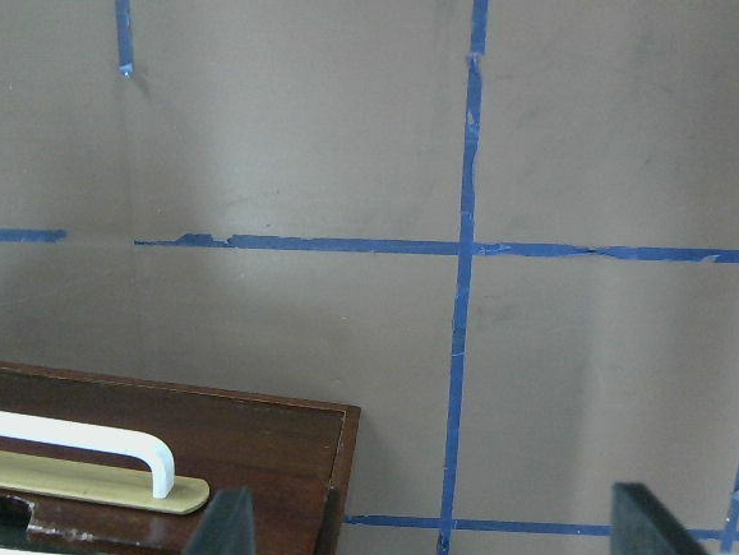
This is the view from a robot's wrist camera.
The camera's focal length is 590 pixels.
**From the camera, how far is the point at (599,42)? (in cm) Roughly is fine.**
About 39cm.

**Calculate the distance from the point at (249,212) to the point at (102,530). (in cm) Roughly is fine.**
About 23cm.

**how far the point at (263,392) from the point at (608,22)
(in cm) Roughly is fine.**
About 37cm.

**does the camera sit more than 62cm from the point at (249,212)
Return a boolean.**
False

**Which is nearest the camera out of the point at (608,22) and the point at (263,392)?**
The point at (608,22).

